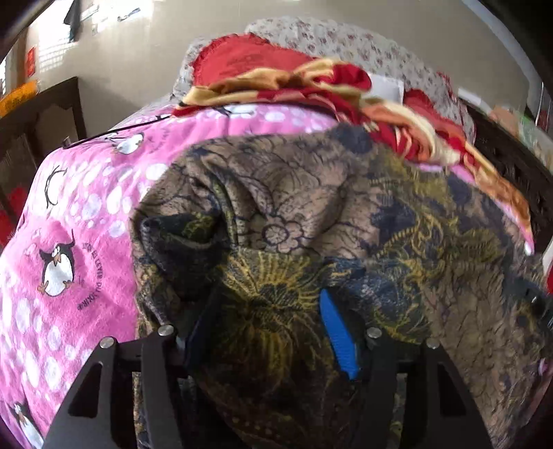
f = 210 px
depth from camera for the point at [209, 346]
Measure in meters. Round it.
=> approximately 0.09 m
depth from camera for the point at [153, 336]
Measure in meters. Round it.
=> approximately 0.07 m
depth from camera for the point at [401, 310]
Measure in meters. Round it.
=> approximately 0.09 m
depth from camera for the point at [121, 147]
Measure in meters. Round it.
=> approximately 0.15 m
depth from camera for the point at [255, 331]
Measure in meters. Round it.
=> approximately 0.09 m
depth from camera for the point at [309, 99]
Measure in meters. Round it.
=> approximately 0.19 m
